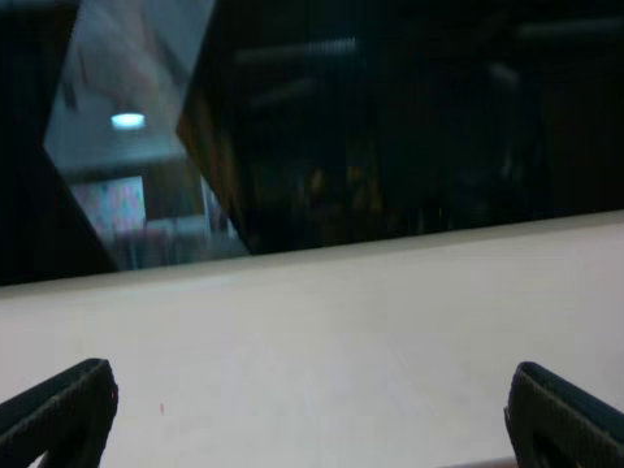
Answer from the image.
depth to the surface at (554, 26) - 27.3 inches
the surface at (538, 33) depth value - 27.3 inches
distance camera to the surface at (519, 116) - 27.6 inches
dist the surface at (121, 250) to the surface at (437, 347) - 21.1 inches
the surface at (121, 250) z-depth - 26.9 inches
